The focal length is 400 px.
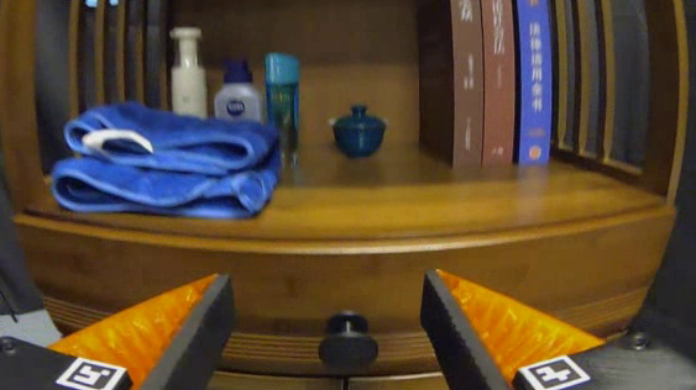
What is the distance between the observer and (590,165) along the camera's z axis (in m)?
0.386

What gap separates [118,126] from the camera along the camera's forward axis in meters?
0.300

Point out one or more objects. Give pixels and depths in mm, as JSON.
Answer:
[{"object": "closed drawer", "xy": [271, 280], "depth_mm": 263}, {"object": "table", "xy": [433, 201], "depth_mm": 333}]

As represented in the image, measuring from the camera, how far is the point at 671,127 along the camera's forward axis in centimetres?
24.8

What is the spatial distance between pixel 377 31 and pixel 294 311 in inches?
18.23

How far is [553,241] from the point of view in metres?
0.255

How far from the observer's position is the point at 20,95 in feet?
0.790

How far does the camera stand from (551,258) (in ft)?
0.854

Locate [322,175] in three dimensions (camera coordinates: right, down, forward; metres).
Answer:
(-0.027, -0.022, 0.416)

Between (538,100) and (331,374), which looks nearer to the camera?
(331,374)

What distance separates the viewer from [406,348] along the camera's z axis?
28.0 cm

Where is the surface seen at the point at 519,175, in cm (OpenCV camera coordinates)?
(17.8, -1.6, 39.5)

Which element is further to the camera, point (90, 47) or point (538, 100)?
point (538, 100)

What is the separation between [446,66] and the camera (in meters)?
0.431

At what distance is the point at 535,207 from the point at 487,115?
0.561ft

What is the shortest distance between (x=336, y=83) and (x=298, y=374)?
45.1cm

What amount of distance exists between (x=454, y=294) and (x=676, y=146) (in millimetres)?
261

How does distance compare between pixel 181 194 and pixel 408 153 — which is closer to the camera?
pixel 181 194
